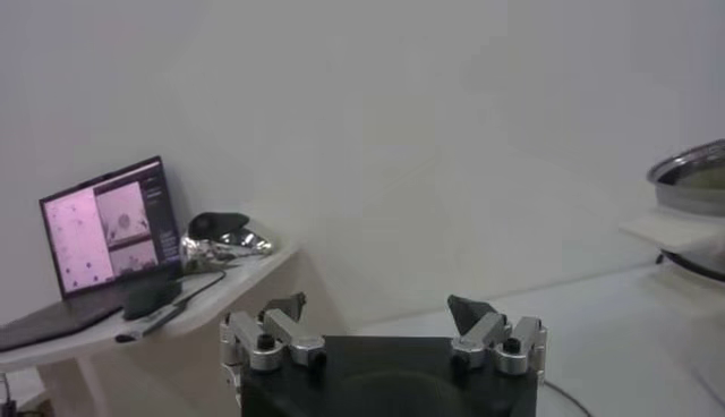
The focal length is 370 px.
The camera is 33.4 cm above the table.
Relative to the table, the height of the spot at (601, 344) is 0.0 cm.
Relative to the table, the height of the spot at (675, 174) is 21.1 cm.
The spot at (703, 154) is 21.8 cm above the table.
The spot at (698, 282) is 14.9 cm above the table.
